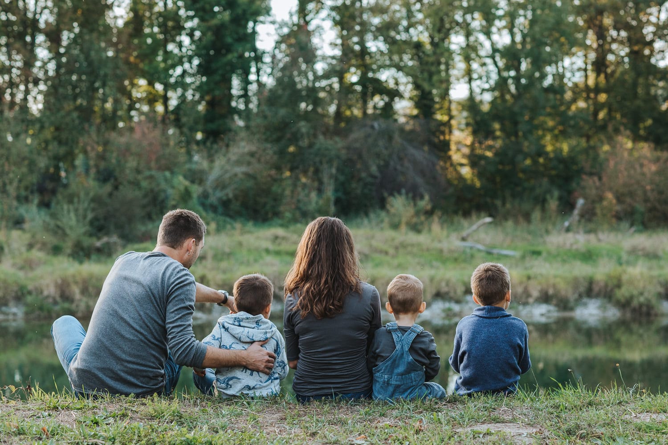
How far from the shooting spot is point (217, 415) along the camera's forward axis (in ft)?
10.6

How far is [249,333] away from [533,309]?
878 centimetres

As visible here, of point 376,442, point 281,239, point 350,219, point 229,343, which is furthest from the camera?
point 350,219

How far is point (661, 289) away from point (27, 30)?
19597mm

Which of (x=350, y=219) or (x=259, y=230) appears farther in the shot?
(x=350, y=219)

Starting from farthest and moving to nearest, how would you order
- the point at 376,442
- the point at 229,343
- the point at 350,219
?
the point at 350,219 > the point at 229,343 > the point at 376,442

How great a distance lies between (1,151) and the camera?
1575cm

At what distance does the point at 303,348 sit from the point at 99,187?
12858 mm

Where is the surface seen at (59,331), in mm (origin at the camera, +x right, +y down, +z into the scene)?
(-1760, 697, 3934)

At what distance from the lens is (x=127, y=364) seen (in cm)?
342

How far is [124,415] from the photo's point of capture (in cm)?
309

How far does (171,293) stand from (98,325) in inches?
17.6

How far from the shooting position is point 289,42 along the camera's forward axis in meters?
21.5

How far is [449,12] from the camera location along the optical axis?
2214 centimetres

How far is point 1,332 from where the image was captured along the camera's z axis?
32.6 ft

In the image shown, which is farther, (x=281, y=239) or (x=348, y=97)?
(x=348, y=97)

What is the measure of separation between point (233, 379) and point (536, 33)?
2077 centimetres

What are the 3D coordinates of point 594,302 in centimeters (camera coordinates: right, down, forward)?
(484, 149, 1143)

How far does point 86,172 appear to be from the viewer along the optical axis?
16797mm

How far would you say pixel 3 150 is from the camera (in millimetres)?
15836

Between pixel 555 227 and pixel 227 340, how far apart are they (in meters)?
15.1

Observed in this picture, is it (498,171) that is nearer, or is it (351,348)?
(351,348)

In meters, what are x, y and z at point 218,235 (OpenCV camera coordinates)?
(-2.72, 0.30, 14.50)
